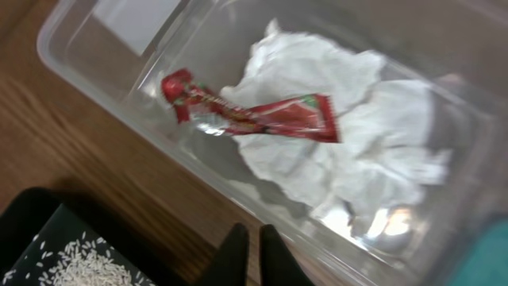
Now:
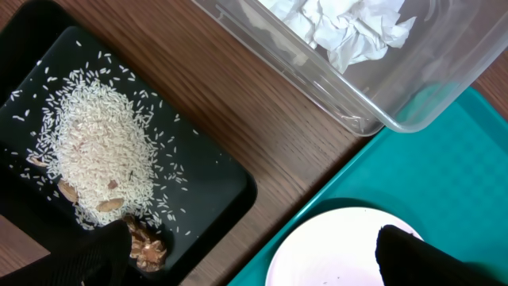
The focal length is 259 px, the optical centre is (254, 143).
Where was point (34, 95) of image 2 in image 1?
[27, 275]
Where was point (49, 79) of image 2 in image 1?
[44, 255]
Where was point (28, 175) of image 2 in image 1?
out of view
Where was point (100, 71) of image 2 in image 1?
[97, 241]
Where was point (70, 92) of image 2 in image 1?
[64, 268]
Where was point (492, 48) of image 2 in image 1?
out of view
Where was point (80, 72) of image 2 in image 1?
[76, 244]
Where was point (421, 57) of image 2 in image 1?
[468, 187]
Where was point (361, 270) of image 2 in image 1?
out of view
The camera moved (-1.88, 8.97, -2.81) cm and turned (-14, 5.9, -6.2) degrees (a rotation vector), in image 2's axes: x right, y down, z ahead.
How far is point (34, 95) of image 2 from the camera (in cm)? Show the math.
In image 1: (27, 275)
Lens distortion: small
Without the rotation = (27, 275) rotated by (14, -5.9, 6.2) degrees = (-13, 186)
Shift in y = 186 - 95 = 91 px
Pixels from centre = 186 - 143 = 43 px
Depth = (focal length * move down - pixels from centre * move ahead) / shift = (259 * 8.97 - 43 * (-2.81)) / 91 = (2323.23 - (-120.83)) / 91 = 2444.06 / 91 = 26.9 cm
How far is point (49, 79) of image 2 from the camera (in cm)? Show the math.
In image 1: (44, 255)
Lens distortion: small
Without the rotation = (44, 255) rotated by (14, -5.9, 6.2) degrees = (4, 168)
Shift in y = 168 - 79 = 89 px
Pixels from centre = 168 - 143 = 25 px
Depth = (focal length * move down - pixels from centre * move ahead) / shift = (259 * 8.97 - 25 * (-2.81)) / 89 = (2323.23 - (-70.25)) / 89 = 2393.48 / 89 = 26.9 cm
